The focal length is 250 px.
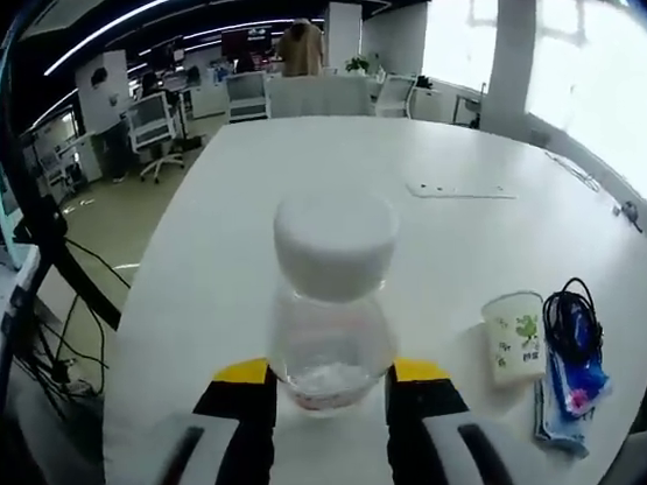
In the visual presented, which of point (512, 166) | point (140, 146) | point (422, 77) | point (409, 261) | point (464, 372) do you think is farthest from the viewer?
point (422, 77)

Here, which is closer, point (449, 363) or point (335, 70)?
point (449, 363)

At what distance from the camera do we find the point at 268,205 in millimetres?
376

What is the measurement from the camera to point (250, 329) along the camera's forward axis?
0.721ft

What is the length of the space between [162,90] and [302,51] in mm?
1496

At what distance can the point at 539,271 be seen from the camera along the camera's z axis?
271 millimetres

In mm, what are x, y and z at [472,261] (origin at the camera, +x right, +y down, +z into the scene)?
(202, 25, 288)

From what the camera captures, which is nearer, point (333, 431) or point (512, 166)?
point (333, 431)

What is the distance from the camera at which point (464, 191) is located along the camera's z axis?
433 millimetres

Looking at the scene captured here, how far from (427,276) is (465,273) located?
0.06 meters

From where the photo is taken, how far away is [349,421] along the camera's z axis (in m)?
0.16

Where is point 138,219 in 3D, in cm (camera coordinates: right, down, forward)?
(-162.0, -21.5, 169.2)

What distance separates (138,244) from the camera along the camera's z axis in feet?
4.79

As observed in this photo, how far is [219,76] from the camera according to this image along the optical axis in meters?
3.96

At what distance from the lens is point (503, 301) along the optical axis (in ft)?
0.58

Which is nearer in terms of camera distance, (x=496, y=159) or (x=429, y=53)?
(x=496, y=159)

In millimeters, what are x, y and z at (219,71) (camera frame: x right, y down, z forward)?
(-2198, -3593, 3896)

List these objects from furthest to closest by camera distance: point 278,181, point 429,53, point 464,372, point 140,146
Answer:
point 429,53, point 140,146, point 278,181, point 464,372

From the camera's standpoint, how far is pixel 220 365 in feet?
0.62

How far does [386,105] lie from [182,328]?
101.54 inches

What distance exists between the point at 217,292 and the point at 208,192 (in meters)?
0.24

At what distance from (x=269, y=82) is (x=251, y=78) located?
5.376 feet

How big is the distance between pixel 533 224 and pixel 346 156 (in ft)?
1.43
